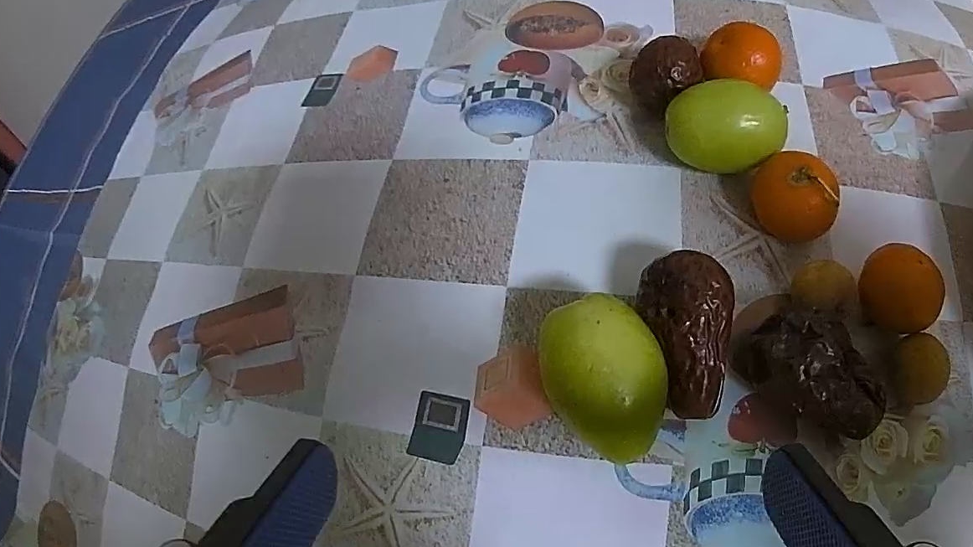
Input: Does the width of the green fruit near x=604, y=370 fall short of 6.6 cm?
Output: Yes
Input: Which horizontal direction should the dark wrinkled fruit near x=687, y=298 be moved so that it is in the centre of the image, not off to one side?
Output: Left
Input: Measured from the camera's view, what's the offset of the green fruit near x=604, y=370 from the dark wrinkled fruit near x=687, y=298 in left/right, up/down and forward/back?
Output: 2.8 cm to the left; 2.0 cm down; 1.4 cm back
